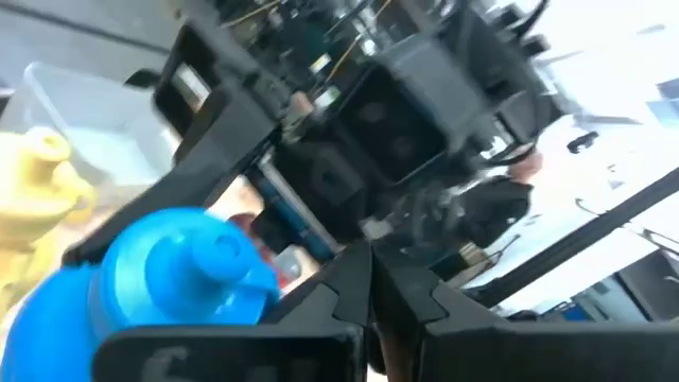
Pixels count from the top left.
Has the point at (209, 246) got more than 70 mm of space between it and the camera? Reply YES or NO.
YES.
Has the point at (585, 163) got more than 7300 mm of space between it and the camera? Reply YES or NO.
NO.
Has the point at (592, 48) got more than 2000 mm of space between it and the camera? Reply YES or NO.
YES.
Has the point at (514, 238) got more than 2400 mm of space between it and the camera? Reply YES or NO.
YES.
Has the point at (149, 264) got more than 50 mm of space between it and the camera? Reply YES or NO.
YES.
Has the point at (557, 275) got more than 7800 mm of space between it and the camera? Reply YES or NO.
NO.
